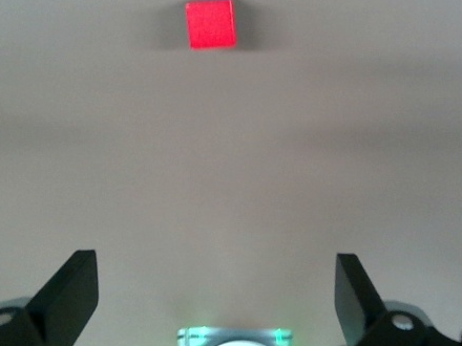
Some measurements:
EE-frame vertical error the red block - 0.13 metres up
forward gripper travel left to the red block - 0.28 metres
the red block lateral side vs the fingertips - Left
